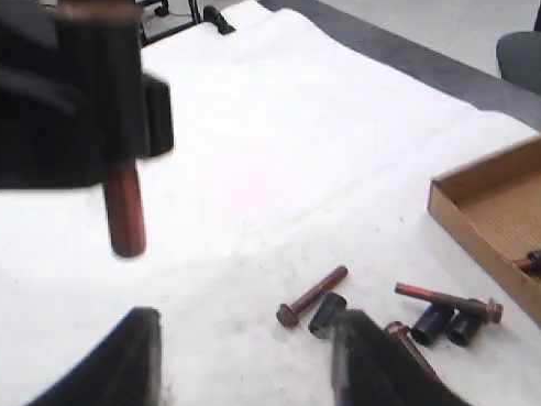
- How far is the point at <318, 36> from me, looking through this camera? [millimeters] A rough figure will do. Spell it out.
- Seven hundred twenty-four millimetres
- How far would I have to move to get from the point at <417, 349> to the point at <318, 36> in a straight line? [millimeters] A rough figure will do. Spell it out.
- Four hundred sixty-seven millimetres
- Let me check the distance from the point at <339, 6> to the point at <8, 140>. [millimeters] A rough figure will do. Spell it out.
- Two thousand three hundred forty-nine millimetres
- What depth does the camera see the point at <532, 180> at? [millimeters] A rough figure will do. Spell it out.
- Five hundred four millimetres
